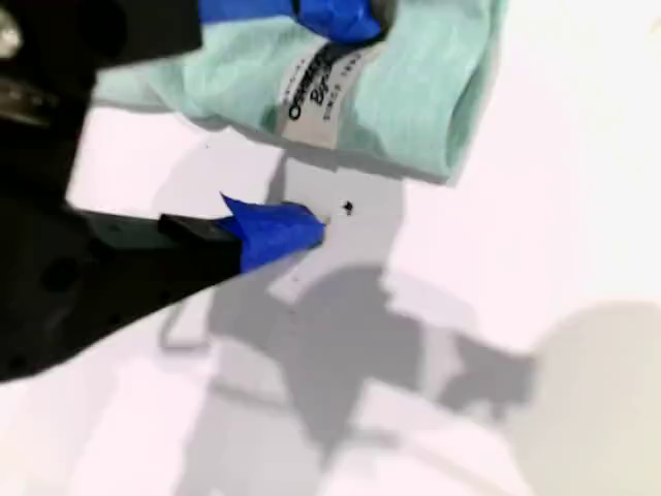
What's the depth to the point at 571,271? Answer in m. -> 0.078 m
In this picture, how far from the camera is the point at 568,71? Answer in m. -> 0.082 m
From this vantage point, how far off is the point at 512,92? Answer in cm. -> 8.6 cm
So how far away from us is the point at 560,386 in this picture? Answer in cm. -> 7.8 cm
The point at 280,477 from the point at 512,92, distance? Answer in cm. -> 10.5 cm
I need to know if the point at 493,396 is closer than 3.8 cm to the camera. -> no
